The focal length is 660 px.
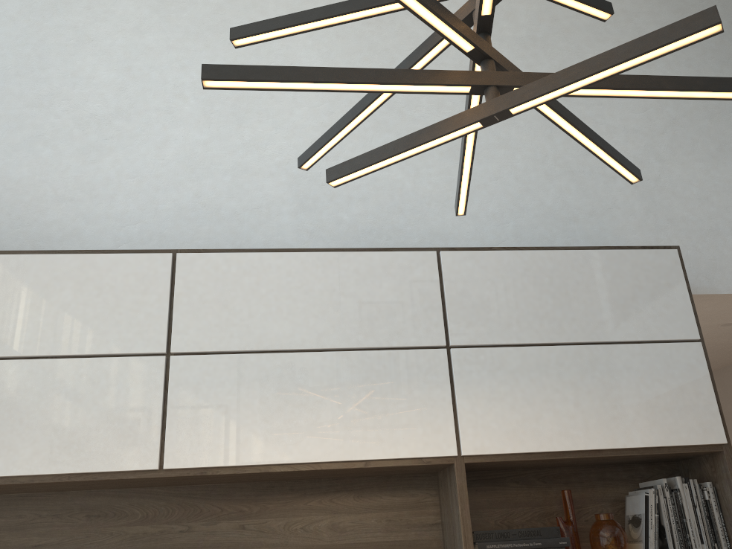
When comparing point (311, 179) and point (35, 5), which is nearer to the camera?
point (311, 179)

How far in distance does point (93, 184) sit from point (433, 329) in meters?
1.64

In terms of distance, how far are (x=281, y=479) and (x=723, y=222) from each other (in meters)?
2.38

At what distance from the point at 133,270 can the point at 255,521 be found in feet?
3.36

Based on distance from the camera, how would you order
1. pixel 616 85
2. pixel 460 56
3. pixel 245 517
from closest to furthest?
pixel 616 85
pixel 245 517
pixel 460 56

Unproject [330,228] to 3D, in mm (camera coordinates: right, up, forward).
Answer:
(-157, 204, 2942)

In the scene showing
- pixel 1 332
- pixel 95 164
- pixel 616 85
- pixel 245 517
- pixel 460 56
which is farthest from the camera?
pixel 460 56

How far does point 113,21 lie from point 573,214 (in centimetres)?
243

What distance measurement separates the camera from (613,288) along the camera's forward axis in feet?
8.47

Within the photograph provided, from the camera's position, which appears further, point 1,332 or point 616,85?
point 1,332

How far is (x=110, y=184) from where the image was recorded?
292cm

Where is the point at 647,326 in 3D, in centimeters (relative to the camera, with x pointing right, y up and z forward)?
(108, -20, 253)

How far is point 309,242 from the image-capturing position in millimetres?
2906

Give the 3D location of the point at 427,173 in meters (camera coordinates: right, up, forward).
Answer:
(0.29, 0.47, 3.10)

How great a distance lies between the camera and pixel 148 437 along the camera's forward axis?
7.20ft

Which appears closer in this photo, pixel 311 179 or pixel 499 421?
pixel 499 421

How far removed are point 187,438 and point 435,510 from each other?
977 millimetres

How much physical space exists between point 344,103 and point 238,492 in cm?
185

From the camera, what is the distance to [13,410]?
2186mm

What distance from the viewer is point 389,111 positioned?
3.22 m

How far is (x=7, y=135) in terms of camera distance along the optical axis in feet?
9.72

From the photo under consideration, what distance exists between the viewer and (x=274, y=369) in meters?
2.32

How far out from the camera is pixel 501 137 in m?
3.23
